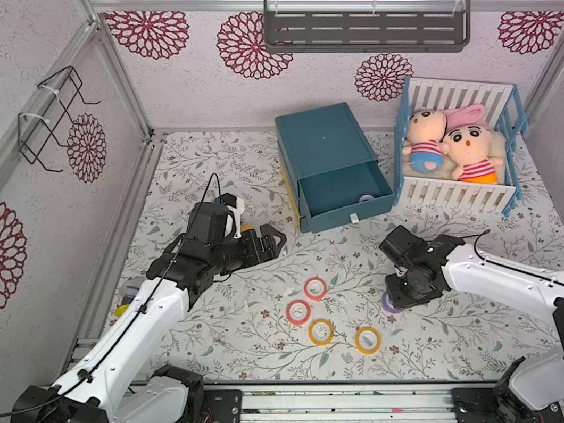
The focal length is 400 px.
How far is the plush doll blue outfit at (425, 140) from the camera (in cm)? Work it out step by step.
Edges: (422, 172), (428, 109)
Actual size ≈ 17.1 cm
Size in the image = √((428 − 422)² + (172 − 109)²) = 63 px
Depth = focal length × actual size / size in the image = 400 × 17.1 / 63 = 108.6 cm
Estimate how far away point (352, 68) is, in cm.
113.5
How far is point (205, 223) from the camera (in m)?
0.63
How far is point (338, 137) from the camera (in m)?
0.92
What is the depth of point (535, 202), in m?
1.07
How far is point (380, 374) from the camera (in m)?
0.80
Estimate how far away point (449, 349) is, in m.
0.83
